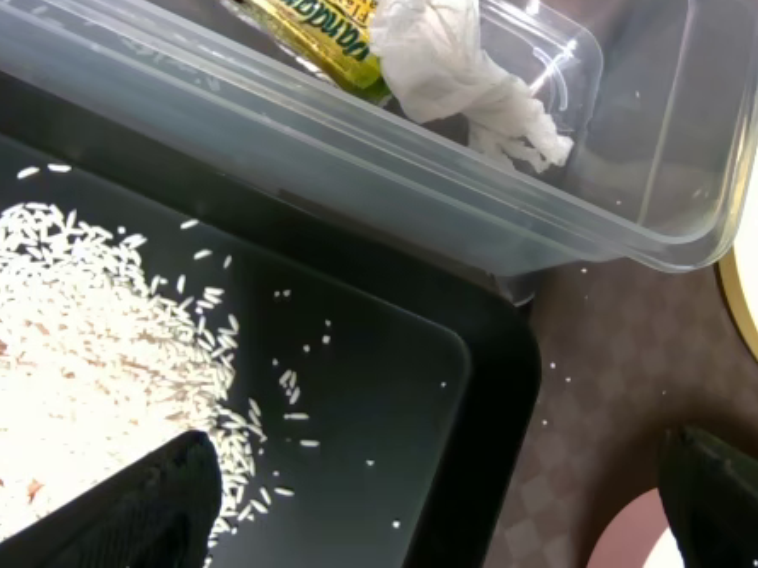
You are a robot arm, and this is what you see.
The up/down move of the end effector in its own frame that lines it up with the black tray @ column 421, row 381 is 2.4 in down.
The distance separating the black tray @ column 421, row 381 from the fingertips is 4.6 in.
